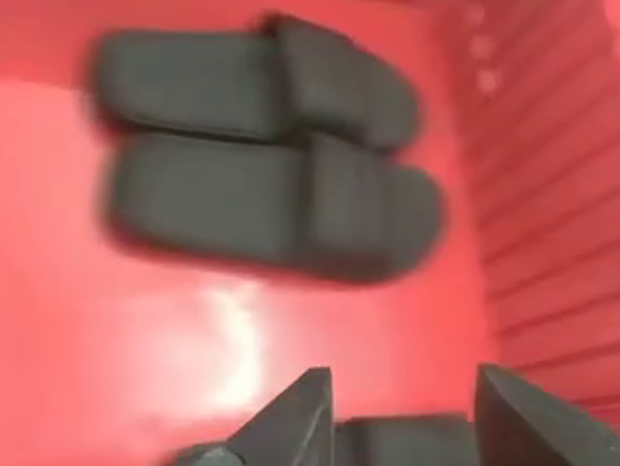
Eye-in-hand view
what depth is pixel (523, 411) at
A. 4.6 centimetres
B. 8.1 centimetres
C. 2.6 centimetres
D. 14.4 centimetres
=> B.
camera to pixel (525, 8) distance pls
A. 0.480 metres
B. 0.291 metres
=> A.
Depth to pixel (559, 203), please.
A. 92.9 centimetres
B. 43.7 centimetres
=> B.
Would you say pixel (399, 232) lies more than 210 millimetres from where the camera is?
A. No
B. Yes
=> B.
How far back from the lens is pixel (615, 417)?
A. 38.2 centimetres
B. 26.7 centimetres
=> A.
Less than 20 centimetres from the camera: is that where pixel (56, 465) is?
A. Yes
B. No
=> B.
